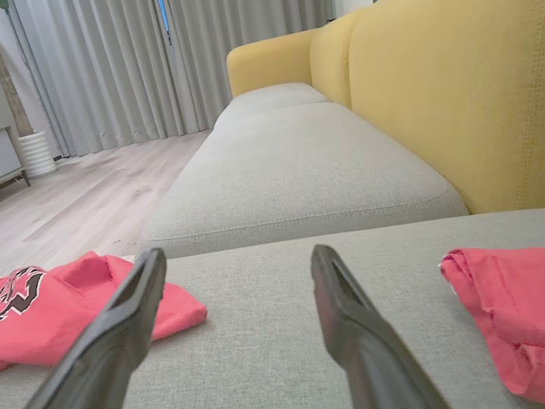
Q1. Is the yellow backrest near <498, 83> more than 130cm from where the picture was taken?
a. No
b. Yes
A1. a. No

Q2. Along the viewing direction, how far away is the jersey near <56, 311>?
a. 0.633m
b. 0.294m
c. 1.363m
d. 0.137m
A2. b. 0.294m

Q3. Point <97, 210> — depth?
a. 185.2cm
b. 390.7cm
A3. a. 185.2cm

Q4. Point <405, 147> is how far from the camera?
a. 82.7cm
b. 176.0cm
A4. a. 82.7cm

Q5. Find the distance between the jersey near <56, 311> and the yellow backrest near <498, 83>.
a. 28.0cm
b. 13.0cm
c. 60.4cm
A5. c. 60.4cm

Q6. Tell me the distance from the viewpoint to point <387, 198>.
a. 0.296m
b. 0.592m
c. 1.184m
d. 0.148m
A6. b. 0.592m

